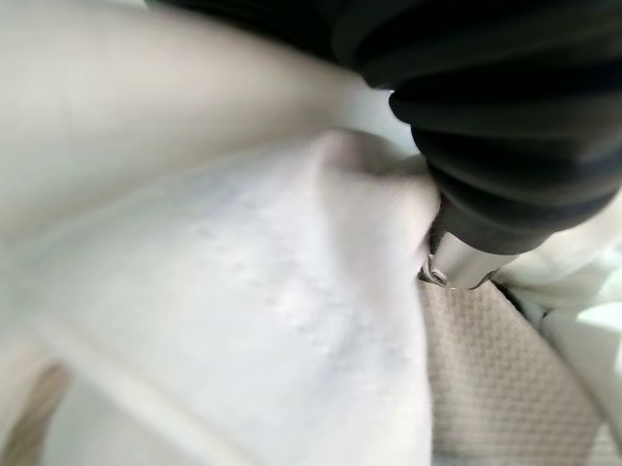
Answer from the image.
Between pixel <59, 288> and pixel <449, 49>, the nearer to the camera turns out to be pixel <449, 49>.
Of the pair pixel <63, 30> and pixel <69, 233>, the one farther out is pixel <63, 30>.
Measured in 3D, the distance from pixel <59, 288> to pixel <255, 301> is 4.4 cm.
